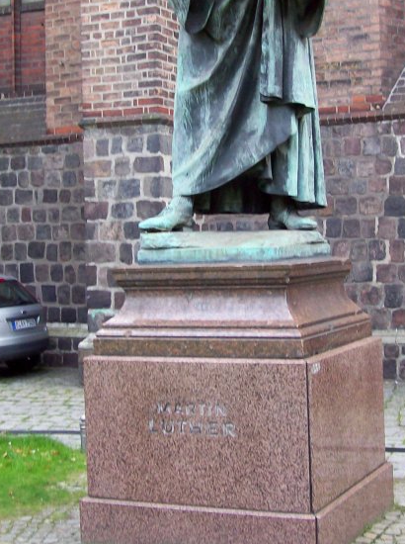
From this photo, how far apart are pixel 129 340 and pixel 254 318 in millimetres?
679

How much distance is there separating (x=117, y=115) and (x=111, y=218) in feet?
4.08

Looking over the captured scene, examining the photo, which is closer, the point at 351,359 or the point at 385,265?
the point at 351,359

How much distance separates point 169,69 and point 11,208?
12.4ft

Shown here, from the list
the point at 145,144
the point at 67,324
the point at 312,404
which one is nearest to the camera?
the point at 312,404

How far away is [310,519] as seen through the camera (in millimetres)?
4575

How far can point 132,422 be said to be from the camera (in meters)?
4.93

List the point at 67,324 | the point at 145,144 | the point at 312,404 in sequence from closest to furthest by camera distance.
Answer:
1. the point at 312,404
2. the point at 145,144
3. the point at 67,324

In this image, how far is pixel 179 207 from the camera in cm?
529

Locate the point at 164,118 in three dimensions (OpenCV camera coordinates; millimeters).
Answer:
(-456, -1831, 11210)

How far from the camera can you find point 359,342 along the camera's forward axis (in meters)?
5.28

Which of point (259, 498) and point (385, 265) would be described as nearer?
point (259, 498)

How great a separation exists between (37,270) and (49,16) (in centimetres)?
370

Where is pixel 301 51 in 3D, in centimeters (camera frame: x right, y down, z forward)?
(55, -121, 513)

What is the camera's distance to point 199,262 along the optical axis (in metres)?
5.01

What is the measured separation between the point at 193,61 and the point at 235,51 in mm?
260

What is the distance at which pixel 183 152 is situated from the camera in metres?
5.32

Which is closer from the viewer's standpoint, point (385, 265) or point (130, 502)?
point (130, 502)

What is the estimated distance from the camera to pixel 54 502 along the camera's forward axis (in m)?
6.13

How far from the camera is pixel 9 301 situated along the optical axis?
510 inches

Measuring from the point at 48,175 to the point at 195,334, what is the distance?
9163 mm

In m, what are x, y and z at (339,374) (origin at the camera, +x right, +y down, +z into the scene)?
(0.70, 0.52, 4.91)

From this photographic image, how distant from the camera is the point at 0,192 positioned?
14.0 metres
